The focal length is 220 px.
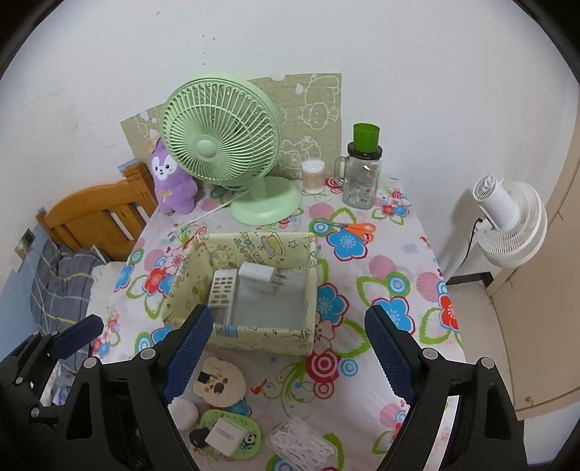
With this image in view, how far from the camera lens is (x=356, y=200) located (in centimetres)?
46.4

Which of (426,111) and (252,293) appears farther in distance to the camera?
(426,111)

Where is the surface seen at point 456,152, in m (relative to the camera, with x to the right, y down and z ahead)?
(0.497, -0.283, 0.474)

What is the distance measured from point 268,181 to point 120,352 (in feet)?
1.72

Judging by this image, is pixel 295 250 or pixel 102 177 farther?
pixel 102 177

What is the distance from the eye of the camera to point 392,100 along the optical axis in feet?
1.33

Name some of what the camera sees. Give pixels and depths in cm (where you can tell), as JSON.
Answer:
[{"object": "white round case", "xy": [184, 413], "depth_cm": 23.6}, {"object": "white square box", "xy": [225, 437]}, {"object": "white charger plug", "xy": [259, 277], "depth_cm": 33.6}, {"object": "yellow cartoon-print fabric basket", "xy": [261, 337], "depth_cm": 23.6}, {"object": "green desk fan", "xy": [218, 145], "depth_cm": 29.8}, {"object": "white floor fan", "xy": [508, 221]}]

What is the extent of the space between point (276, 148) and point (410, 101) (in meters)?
0.38

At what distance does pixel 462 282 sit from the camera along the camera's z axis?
3.429 feet

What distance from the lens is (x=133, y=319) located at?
1.170 feet

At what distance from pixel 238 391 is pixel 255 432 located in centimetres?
6.6

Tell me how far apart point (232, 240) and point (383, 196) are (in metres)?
0.38

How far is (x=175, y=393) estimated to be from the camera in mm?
64

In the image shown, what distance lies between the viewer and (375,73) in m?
0.36

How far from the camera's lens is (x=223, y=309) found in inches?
13.01

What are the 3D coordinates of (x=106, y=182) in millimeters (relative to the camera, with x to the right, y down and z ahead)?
(-647, -232, 572)

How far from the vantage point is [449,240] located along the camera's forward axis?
29.64 inches

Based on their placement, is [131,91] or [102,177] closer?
[131,91]
